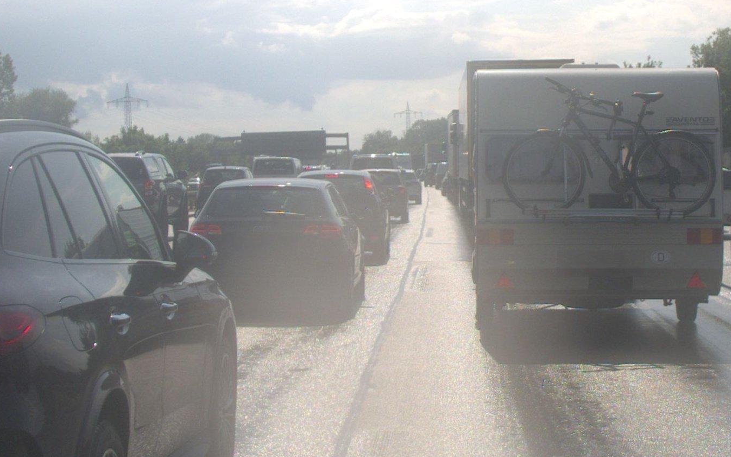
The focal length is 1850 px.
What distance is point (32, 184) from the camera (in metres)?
5.65

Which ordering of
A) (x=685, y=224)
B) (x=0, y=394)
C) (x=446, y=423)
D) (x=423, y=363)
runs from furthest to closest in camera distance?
(x=685, y=224), (x=423, y=363), (x=446, y=423), (x=0, y=394)

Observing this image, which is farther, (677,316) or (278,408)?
(677,316)

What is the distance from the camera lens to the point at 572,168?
15.9m

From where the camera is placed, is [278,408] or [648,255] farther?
[648,255]

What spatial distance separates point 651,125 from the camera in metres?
15.7

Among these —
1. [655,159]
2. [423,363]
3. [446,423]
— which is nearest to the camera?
[446,423]

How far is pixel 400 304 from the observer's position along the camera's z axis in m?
20.1

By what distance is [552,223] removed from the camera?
15.8 meters

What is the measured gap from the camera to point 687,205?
51.7ft

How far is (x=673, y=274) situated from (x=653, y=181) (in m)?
0.88

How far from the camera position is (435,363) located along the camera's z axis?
14.3 metres

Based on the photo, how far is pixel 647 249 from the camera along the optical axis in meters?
15.8

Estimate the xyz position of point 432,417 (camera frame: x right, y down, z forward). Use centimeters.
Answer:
(40, 113, 1116)

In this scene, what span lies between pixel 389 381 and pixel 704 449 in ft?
10.7

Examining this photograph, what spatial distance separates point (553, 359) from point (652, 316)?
923mm

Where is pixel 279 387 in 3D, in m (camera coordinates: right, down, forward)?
(-0.59, 1.07, 12.56)

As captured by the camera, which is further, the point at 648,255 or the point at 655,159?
the point at 655,159

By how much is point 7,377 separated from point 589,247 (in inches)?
452

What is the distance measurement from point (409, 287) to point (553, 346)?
7272mm

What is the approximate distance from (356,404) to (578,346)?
4.53 metres

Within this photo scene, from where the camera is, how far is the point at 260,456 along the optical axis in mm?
9839

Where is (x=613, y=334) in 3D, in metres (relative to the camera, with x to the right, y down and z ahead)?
(2.22, 0.94, 16.63)
